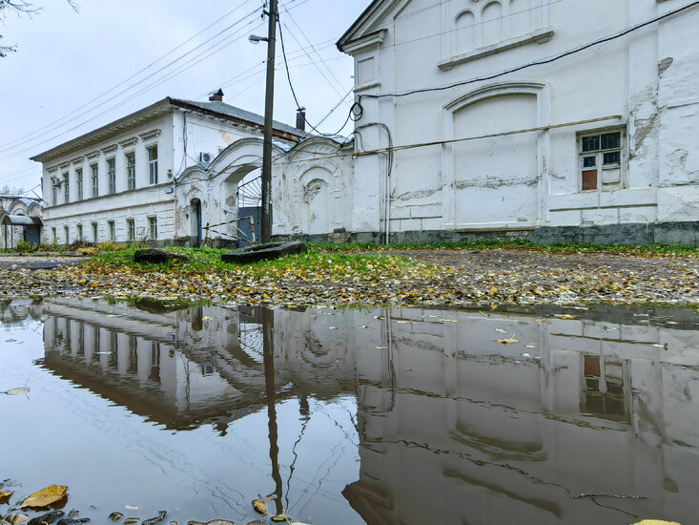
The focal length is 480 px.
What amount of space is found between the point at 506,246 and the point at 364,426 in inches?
467

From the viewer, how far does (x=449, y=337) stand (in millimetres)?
3873

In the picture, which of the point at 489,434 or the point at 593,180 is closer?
the point at 489,434

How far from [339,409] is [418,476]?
74cm

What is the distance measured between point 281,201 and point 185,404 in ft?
54.5

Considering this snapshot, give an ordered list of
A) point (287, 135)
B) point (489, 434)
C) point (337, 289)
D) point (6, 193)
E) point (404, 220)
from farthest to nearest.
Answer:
point (6, 193), point (287, 135), point (404, 220), point (337, 289), point (489, 434)

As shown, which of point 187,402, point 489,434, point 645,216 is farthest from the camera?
point 645,216

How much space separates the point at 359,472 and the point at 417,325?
2.69 metres

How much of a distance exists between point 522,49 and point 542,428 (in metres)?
14.2

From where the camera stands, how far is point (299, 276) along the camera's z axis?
8121 millimetres

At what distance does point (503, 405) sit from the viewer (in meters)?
2.40

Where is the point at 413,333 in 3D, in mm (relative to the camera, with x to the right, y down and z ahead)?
(523, 601, 4052)

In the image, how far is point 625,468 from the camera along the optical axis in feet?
5.77

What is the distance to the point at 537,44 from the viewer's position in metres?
13.8

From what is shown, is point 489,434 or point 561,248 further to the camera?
point 561,248

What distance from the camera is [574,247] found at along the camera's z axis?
12242 millimetres

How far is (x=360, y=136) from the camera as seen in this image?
1659 centimetres

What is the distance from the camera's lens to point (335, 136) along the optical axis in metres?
17.6

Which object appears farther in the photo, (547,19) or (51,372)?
(547,19)

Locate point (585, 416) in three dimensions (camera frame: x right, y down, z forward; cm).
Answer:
(107, 71, 224)

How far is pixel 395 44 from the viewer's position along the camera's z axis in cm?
1634

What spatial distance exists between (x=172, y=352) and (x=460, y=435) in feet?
7.60

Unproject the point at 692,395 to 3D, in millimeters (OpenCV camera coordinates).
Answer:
(1729, 678, 2509)
